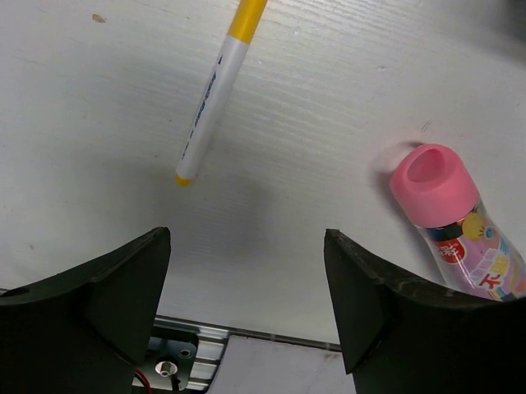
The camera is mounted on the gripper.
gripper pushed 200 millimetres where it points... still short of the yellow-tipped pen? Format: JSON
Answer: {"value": false}
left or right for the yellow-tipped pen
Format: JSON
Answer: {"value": "left"}
